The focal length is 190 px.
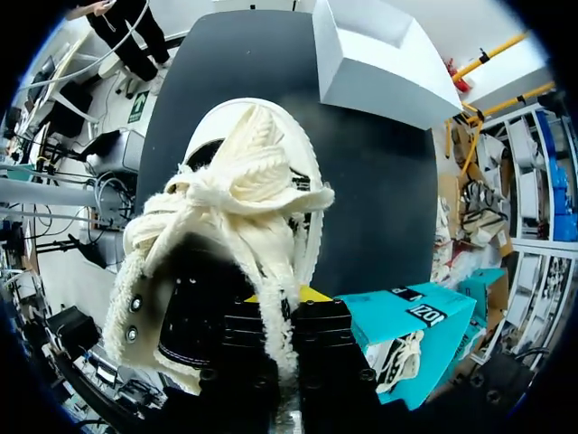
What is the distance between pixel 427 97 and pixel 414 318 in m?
0.384

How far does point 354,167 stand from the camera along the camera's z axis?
0.345 meters

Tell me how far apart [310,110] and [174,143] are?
27.5 cm

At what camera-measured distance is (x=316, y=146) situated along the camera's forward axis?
0.337 metres

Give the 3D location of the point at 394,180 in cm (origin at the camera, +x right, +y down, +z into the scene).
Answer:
(21.9, -7.3, 35.5)

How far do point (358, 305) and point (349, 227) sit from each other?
0.473 feet

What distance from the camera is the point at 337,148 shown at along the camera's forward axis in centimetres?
34.1

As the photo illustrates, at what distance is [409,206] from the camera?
0.360 m

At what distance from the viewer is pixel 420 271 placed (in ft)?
1.196

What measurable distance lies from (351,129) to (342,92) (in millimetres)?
81

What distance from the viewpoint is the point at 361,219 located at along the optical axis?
34.6cm

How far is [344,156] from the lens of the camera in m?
0.343

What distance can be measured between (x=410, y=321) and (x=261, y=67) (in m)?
0.555

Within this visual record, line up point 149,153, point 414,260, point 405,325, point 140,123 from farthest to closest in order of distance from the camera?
point 140,123 → point 414,260 → point 149,153 → point 405,325

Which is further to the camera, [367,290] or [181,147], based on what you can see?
[367,290]

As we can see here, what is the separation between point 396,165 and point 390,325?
0.314m

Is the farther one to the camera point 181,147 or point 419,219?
point 419,219

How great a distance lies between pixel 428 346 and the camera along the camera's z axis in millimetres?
298

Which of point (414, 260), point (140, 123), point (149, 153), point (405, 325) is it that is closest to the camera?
point (405, 325)

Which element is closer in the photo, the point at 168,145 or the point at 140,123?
the point at 168,145

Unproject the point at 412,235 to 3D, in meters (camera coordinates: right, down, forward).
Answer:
(0.272, 0.046, 0.361)

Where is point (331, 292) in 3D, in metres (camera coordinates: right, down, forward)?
(0.080, 0.148, 0.339)

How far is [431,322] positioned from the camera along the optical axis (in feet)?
0.640
